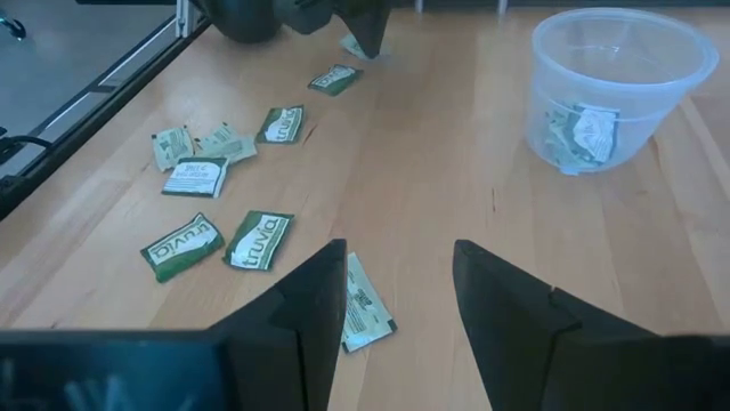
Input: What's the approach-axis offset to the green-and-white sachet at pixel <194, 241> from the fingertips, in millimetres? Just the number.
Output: 149
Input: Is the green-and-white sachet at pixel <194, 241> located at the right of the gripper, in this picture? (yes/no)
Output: No
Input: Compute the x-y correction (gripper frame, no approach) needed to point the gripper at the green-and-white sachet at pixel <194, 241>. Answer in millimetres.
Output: left 135, down 65
